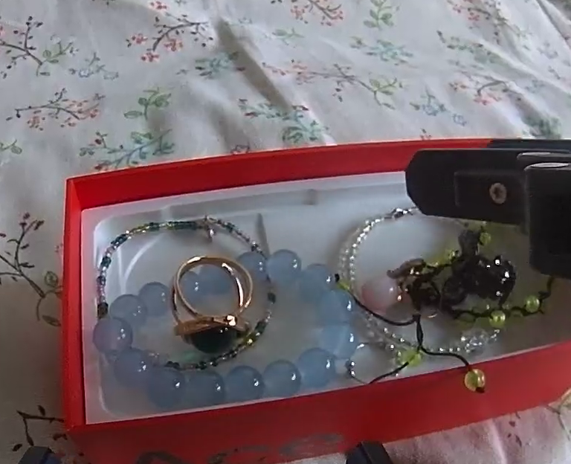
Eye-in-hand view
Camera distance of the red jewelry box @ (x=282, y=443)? 15.9cm
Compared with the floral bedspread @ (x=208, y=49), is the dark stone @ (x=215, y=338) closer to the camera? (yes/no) yes
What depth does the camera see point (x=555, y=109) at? 34.3cm
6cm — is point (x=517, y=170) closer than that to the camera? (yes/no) no
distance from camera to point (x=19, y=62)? 33.2cm
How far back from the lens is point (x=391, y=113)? 30.5cm
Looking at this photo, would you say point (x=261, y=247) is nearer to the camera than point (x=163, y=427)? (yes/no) no
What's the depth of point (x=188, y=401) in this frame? 14.6cm
